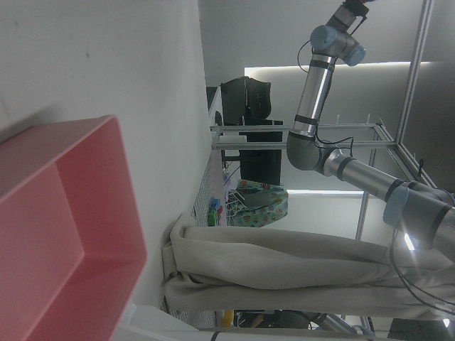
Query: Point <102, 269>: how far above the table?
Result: 4.1 cm
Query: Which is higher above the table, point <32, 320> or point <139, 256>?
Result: point <139, 256>
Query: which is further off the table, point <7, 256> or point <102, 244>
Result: point <102, 244>
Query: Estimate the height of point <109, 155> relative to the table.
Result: 7.9 cm
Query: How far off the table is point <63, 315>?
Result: 2.7 cm
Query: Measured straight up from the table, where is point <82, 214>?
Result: 1.7 cm
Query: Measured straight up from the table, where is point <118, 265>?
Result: 6.2 cm
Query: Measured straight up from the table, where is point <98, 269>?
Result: 3.5 cm
